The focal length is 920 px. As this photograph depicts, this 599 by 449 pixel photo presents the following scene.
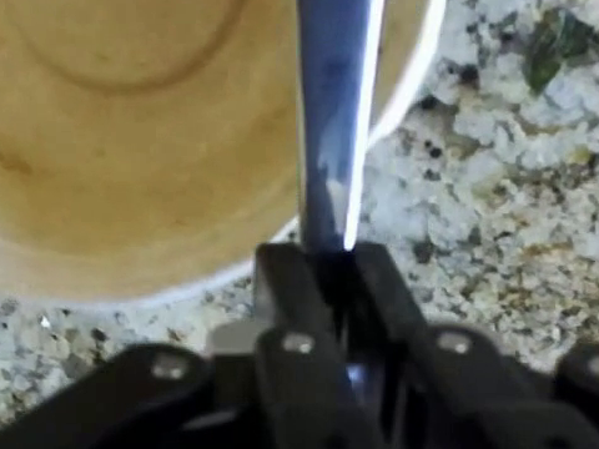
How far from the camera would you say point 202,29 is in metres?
0.297

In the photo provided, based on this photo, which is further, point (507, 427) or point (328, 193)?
point (328, 193)

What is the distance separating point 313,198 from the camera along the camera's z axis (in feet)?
0.539

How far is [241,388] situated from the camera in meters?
0.125

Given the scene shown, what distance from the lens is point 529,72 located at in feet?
1.024

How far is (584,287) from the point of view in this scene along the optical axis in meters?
0.332

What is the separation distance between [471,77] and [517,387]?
0.207 metres

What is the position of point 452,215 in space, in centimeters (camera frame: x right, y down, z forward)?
(5.2, -0.3, 32.9)

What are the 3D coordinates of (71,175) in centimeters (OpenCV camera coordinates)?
(-7.7, -1.7, 30.2)

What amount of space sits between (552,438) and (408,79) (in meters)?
0.141

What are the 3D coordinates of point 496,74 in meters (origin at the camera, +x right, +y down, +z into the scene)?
(0.063, -0.049, 0.313)

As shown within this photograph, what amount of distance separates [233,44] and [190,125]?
0.097 ft

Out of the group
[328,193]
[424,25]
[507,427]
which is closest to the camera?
[507,427]

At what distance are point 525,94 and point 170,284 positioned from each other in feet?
0.452

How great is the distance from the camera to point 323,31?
5.97 inches

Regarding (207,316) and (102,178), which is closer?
(102,178)

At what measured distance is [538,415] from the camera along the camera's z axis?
0.107 metres

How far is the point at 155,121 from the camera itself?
11.84 inches

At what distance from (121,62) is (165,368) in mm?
204

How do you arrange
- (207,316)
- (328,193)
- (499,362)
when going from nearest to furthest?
(499,362)
(328,193)
(207,316)

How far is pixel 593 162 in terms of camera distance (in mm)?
319

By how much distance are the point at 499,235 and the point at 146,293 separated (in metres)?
0.135

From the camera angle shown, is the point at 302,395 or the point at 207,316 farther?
the point at 207,316
